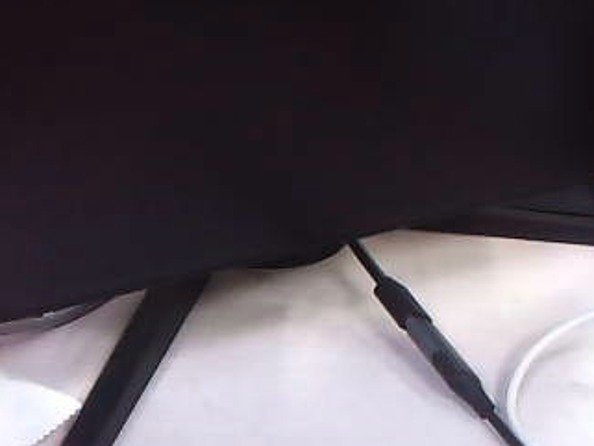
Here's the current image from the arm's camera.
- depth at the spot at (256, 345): 394 mm
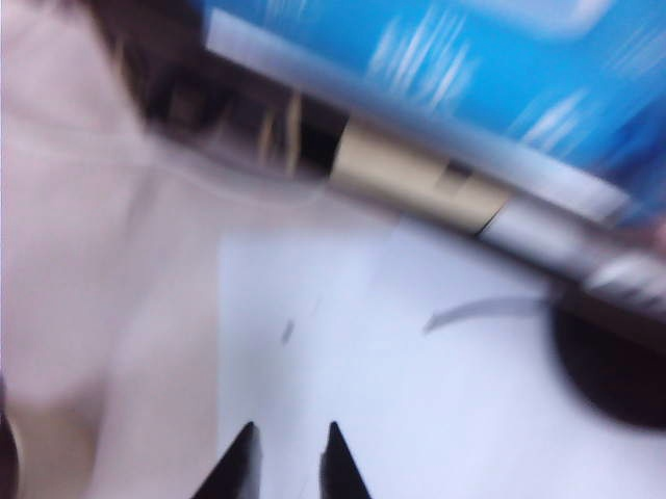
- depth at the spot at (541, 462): 259 mm
